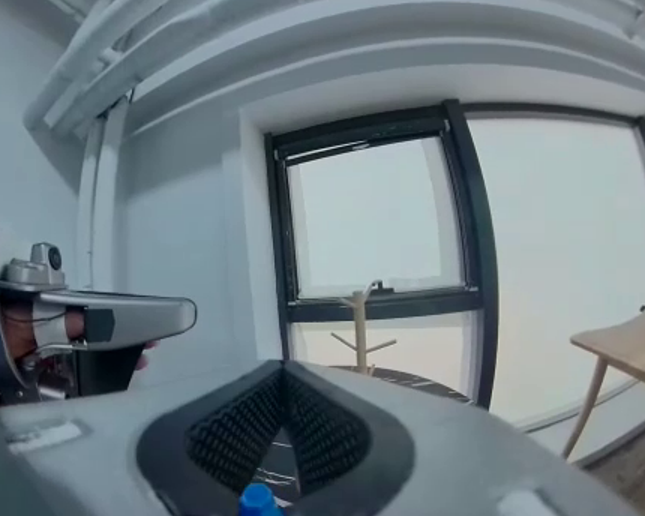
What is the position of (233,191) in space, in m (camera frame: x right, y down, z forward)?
(-0.332, -0.253, 0.783)

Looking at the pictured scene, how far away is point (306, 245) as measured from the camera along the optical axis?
1.129 metres

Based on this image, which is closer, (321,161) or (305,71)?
(305,71)

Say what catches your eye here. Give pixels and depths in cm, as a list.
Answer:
- mug tree [360, 329]: 44.9 cm

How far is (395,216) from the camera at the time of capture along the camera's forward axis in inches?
41.61

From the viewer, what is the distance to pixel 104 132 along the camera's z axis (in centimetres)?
67.8

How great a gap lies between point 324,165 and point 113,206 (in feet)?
3.410

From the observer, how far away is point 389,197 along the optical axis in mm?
1057

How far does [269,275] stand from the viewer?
962mm

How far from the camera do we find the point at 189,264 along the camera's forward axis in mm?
827

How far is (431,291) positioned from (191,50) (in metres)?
1.399

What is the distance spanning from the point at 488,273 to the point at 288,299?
88.4cm

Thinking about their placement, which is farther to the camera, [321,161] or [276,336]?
[321,161]

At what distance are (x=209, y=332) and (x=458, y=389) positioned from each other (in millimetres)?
1201

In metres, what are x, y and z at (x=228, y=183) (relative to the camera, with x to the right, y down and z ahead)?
(-0.354, -0.286, 0.786)

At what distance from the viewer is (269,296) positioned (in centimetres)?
93.2

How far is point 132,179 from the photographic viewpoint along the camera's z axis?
903mm
